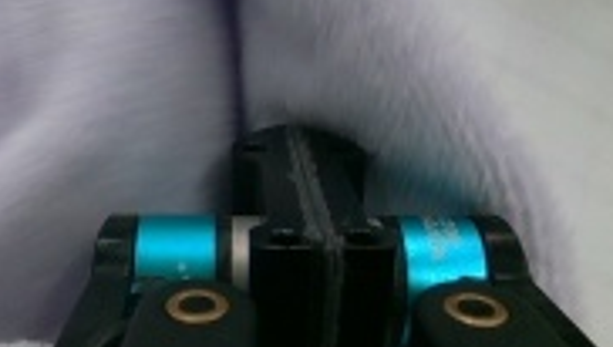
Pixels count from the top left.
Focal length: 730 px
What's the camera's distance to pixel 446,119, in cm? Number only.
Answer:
9.8
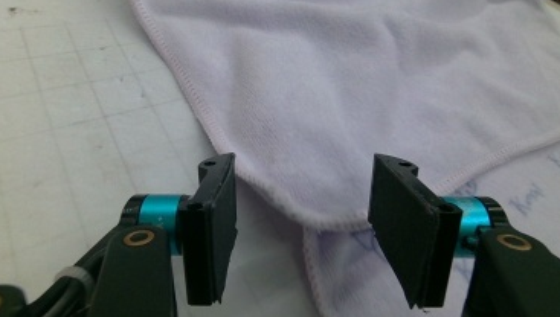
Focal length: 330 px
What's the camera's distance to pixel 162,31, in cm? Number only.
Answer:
17.5
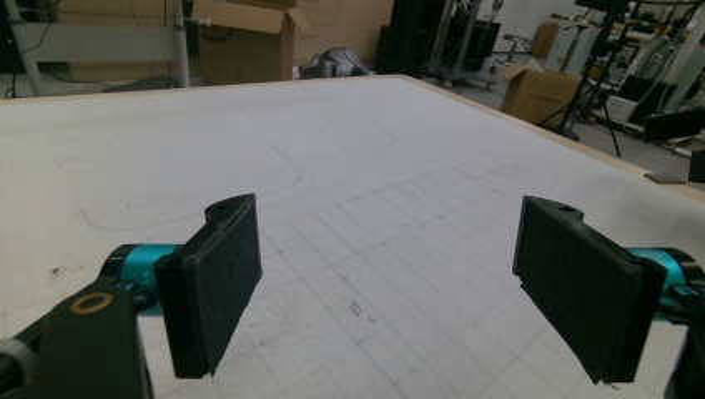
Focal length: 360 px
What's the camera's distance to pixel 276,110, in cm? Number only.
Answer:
39.7
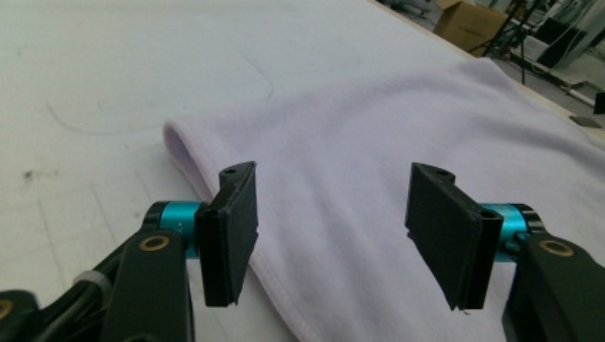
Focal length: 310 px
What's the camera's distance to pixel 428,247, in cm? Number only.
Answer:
8.7
